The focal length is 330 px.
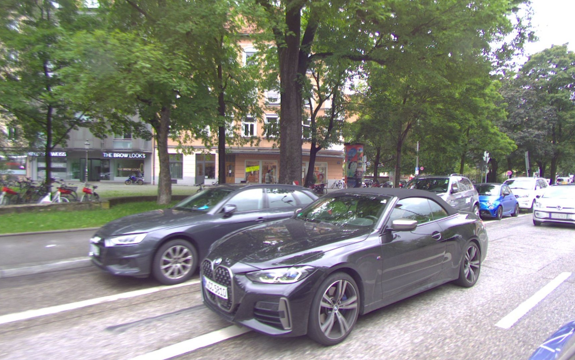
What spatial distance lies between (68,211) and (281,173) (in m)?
7.72

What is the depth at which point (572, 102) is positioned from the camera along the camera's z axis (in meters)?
35.1

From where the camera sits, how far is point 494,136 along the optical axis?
2454cm

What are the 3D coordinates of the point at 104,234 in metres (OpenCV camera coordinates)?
(-2.65, 0.76, 4.77)

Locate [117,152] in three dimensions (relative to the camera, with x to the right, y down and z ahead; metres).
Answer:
(-17.87, -2.72, 34.62)

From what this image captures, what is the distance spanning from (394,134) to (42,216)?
62.2ft

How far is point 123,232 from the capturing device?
4574mm

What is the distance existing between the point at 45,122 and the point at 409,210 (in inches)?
600

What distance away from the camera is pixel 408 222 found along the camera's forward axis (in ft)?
14.4

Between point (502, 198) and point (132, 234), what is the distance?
14205 millimetres

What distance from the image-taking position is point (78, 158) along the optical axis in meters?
37.1

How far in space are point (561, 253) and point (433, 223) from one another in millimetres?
4928

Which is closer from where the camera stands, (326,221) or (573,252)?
(326,221)

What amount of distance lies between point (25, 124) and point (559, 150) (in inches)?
2001

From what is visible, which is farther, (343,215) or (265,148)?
(265,148)

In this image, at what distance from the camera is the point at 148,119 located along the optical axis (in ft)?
42.1

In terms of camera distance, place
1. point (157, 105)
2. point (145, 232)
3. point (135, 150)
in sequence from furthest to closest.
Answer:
point (135, 150) > point (157, 105) > point (145, 232)

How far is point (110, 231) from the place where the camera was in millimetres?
4801

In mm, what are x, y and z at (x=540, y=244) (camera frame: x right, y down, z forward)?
(6097, 1483, 7994)

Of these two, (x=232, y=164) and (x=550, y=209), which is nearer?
(x=550, y=209)

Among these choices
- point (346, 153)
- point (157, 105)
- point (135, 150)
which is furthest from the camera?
point (135, 150)

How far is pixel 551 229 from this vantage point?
1047 cm

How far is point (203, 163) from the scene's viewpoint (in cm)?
3531
